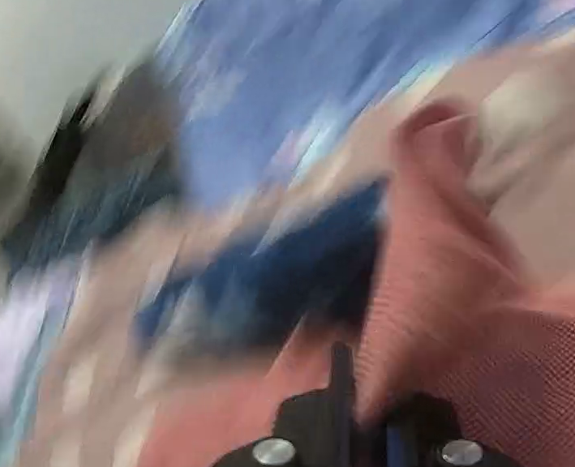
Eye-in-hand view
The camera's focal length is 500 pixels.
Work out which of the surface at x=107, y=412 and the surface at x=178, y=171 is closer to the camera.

the surface at x=107, y=412

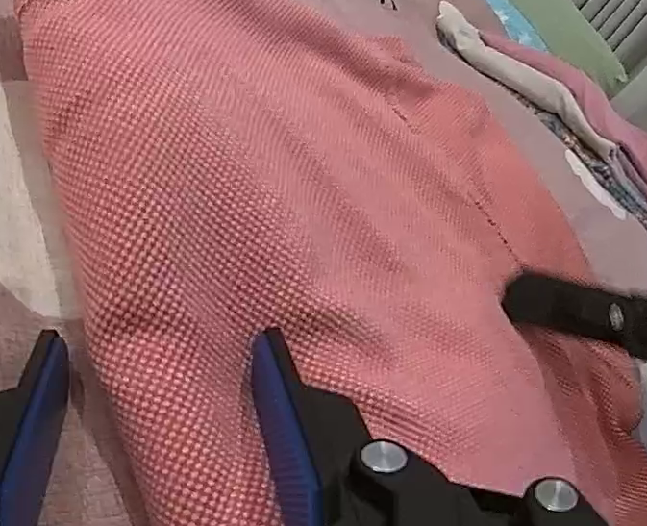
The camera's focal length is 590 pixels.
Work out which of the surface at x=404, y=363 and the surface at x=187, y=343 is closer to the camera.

the surface at x=187, y=343

